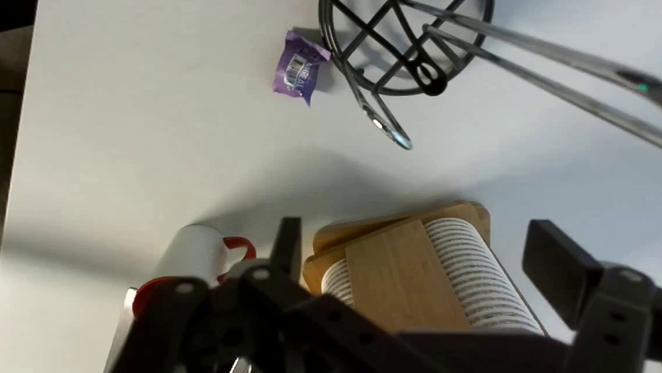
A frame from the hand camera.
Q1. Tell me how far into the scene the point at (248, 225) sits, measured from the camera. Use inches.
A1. 20.3 in

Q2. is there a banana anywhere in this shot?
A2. No, there's no banana in view.

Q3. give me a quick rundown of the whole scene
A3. A white tabletop seen from above, with black gripper parts along the bottom edge. There's a small purple wrapped item near a black wire object at the top, with metal prongs coming in from the upper right. Lower down are a white mug with a red handle and a wooden holder with a stack of white, ridged round-edged items.

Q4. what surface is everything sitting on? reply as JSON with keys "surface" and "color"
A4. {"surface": "flat tabletop", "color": "white"}

